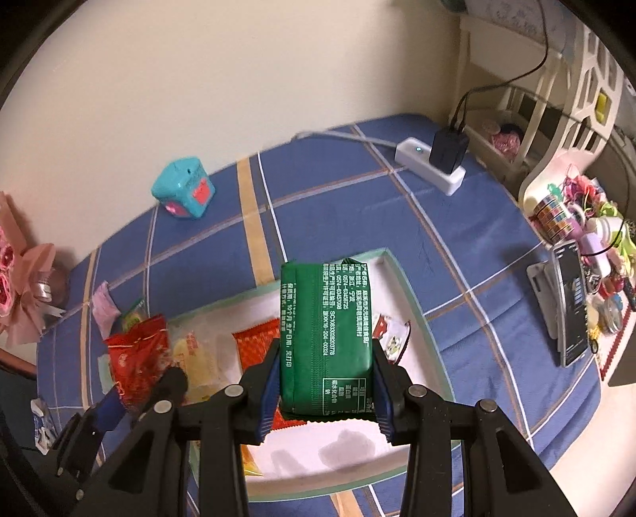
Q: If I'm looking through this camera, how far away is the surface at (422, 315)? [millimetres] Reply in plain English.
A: The depth of the surface at (422, 315) is 233 millimetres.
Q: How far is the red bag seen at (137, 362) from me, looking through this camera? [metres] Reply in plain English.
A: Looking through the camera, the red bag seen at (137, 362) is about 0.106 metres away.
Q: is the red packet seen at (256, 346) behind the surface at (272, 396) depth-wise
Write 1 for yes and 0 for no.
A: 1
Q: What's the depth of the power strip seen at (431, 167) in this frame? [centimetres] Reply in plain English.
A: The range from the camera to the power strip seen at (431, 167) is 32.0 centimetres.
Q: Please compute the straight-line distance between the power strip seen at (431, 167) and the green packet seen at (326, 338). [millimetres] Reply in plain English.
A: The direct distance between the power strip seen at (431, 167) and the green packet seen at (326, 338) works out to 338 millimetres.
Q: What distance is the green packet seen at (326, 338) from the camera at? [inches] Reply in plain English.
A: The camera is separated from the green packet seen at (326, 338) by 3.9 inches.
